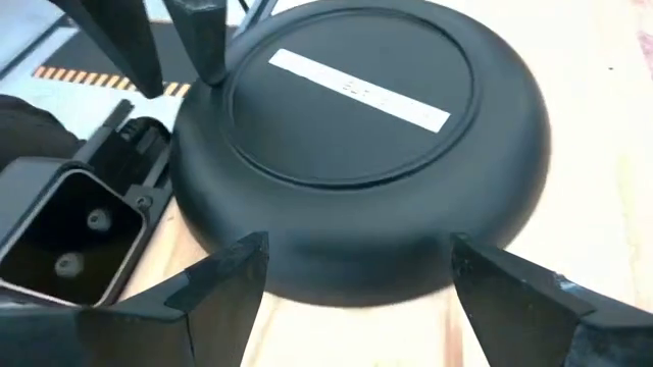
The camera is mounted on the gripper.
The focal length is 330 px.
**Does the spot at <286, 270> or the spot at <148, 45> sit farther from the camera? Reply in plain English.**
In terms of distance to the camera, between the spot at <286, 270> and the spot at <148, 45> the larger belongs to the spot at <148, 45>.

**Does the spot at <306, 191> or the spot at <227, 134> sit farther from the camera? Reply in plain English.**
In terms of distance to the camera, between the spot at <306, 191> and the spot at <227, 134> the larger belongs to the spot at <227, 134>.

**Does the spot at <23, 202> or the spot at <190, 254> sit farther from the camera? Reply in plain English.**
In terms of distance to the camera, between the spot at <23, 202> and the spot at <190, 254> the larger belongs to the spot at <190, 254>.

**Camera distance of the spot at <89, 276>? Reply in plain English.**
The distance between the lens and the spot at <89, 276> is 12.5 centimetres.

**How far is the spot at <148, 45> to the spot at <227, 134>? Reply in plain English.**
The estimated distance from the spot at <227, 134> to the spot at <148, 45> is 10.1 centimetres.

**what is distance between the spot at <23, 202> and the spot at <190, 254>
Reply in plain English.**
The real-world distance between the spot at <23, 202> and the spot at <190, 254> is approximately 6.2 centimetres.

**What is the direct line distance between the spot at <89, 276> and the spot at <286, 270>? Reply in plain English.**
From the spot at <89, 276> to the spot at <286, 270> it is 7.6 centimetres.

